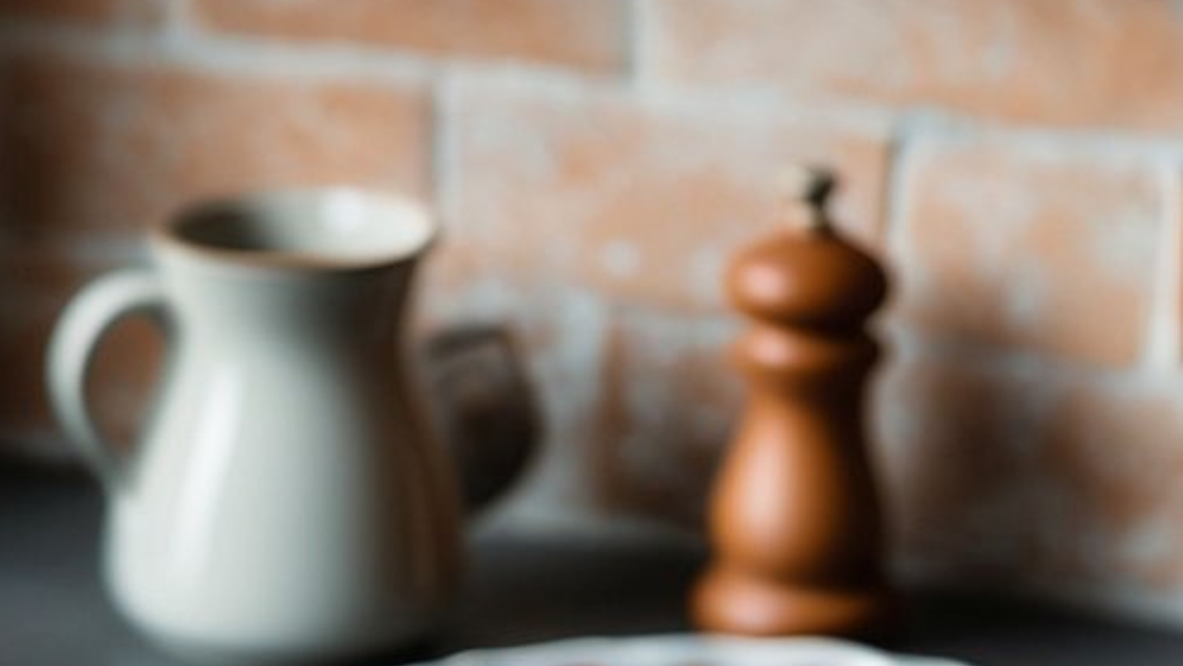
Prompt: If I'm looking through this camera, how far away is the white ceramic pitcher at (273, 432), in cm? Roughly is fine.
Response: Around 156 centimeters

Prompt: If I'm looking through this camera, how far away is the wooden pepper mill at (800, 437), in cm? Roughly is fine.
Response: Around 157 centimeters

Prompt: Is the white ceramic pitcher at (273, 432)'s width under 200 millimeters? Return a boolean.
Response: True

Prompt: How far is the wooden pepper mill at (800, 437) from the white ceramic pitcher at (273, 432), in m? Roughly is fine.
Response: Around 0.15 meters

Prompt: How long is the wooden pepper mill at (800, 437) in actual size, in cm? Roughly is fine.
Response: Around 13 centimeters

